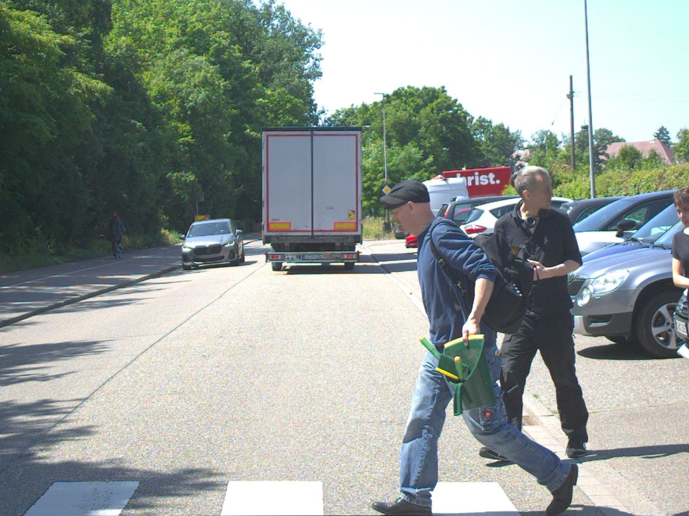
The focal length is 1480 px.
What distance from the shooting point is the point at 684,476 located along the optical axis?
8.64 meters

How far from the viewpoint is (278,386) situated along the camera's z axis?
13.3m

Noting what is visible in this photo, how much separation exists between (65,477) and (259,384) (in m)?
4.74

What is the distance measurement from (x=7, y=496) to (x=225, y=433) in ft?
8.37

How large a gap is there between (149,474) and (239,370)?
5768 millimetres

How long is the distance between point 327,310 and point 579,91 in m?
57.2

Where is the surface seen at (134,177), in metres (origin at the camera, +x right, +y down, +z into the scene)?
(-9.38, -3.58, 65.67)

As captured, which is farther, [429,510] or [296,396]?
[296,396]

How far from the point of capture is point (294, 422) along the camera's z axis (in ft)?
36.3

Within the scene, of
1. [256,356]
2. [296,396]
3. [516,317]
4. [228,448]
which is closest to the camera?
[516,317]

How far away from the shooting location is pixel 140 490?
27.4 feet

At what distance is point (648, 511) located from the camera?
780 cm

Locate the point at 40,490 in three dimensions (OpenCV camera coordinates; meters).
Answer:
(-1.74, 1.33, 8.42)

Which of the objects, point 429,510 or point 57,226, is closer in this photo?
point 429,510

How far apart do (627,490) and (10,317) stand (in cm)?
1725

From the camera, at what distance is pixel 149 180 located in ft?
222

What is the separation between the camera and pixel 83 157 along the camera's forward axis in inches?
2384

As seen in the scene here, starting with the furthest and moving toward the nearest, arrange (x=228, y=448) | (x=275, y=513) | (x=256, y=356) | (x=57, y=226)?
(x=57, y=226)
(x=256, y=356)
(x=228, y=448)
(x=275, y=513)

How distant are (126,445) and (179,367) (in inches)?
197

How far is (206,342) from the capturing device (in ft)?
58.0

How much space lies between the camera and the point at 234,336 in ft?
60.1

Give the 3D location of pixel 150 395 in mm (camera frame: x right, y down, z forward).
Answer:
(-1694, 1199, 12872)
